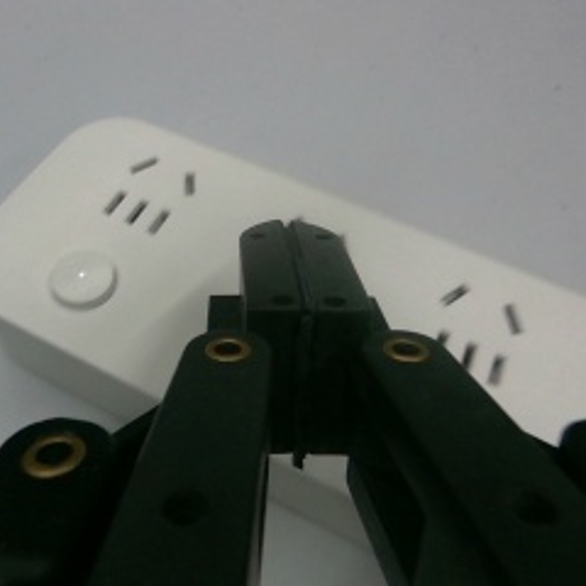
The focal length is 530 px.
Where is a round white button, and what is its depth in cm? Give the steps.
Position in the image: (81, 282)
Endpoints: (50, 280), (115, 280)
Size in the image = 115 − 50 = 65 px
Real size ≈ 1.5 cm
Distance = focal length × real size / size in the image = 530 × 1.5 / 65 = 12.2 cm
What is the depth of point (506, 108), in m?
0.207
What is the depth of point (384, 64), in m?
0.218
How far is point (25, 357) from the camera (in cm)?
13.3
